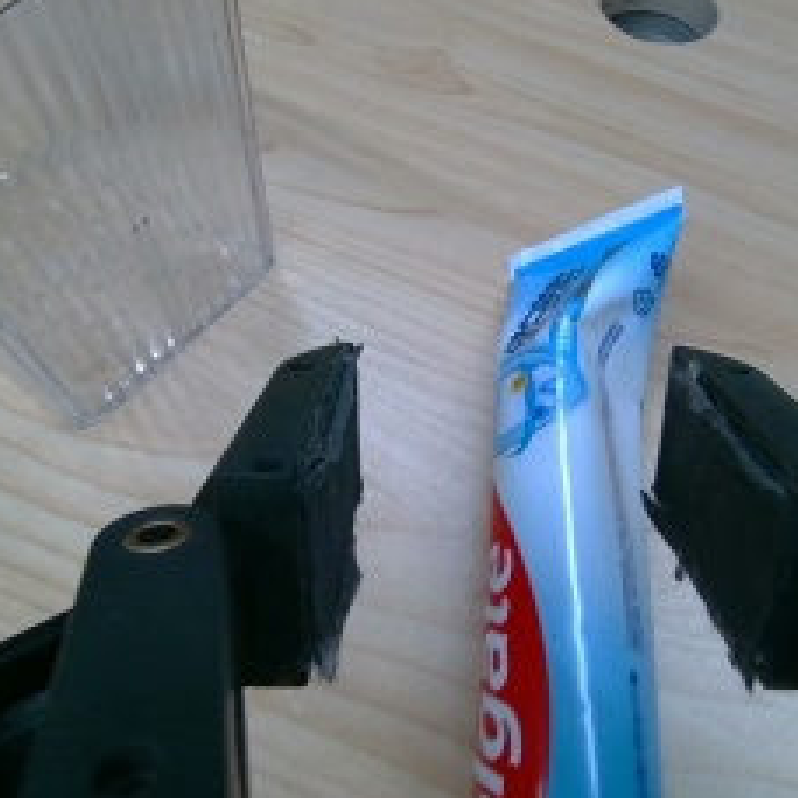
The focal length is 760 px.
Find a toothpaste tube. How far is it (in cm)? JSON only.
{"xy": [568, 719], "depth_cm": 13.8}
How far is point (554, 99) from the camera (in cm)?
28.5
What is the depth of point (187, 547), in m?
0.067
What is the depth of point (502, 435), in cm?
17.8
